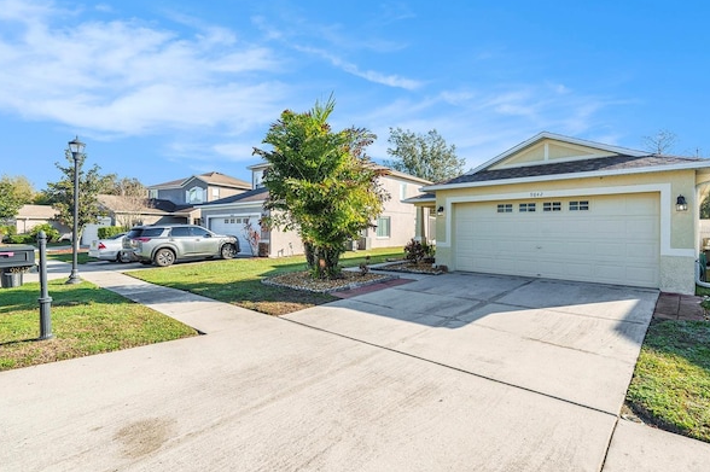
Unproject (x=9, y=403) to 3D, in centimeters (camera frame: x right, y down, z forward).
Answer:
(-320, 155, 327)

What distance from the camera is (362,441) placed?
267cm

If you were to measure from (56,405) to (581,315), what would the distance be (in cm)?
739

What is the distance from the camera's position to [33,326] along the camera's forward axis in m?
5.51

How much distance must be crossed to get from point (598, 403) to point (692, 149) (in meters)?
31.5

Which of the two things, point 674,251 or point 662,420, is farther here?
point 674,251

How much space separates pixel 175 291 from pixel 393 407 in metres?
7.33

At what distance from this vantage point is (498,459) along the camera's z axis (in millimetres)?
2461

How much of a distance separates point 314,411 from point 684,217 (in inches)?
363

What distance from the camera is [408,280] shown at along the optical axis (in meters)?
9.83

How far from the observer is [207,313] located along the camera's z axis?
659 cm

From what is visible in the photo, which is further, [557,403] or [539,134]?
[539,134]

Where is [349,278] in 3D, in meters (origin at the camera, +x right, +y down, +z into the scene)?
(-0.15, 1.18, 9.82)

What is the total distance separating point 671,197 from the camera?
790 centimetres

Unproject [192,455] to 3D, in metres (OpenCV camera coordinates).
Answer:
(-1.16, 1.57, 2.52)

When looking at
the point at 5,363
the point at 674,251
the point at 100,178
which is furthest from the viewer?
the point at 100,178

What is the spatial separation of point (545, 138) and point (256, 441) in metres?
11.4

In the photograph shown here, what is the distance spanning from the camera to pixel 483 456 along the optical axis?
249cm

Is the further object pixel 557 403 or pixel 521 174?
pixel 521 174

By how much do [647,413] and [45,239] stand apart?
735cm

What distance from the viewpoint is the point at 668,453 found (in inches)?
99.3

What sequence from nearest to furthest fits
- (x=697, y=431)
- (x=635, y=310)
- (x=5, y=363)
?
(x=697, y=431)
(x=5, y=363)
(x=635, y=310)

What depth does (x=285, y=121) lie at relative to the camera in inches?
346
